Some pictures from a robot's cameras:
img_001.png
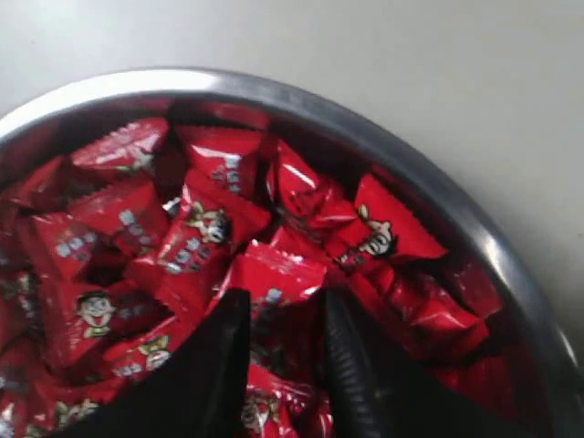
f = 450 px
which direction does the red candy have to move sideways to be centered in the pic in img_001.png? right
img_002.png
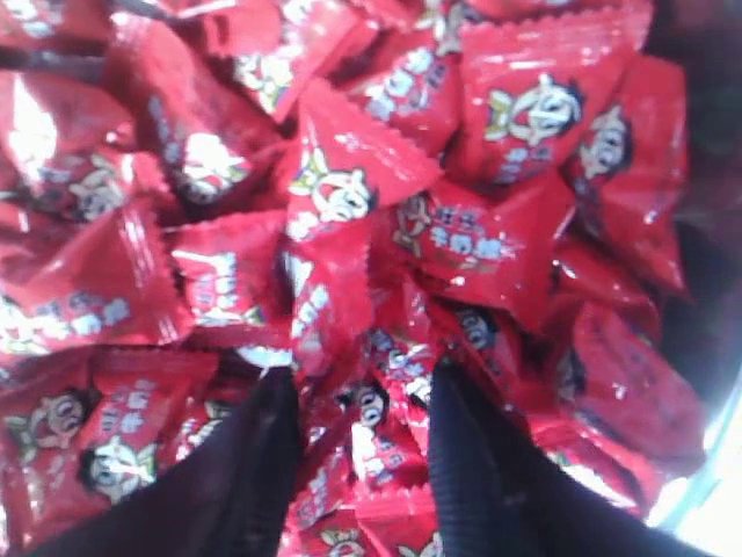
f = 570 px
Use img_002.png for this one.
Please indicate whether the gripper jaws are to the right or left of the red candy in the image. left
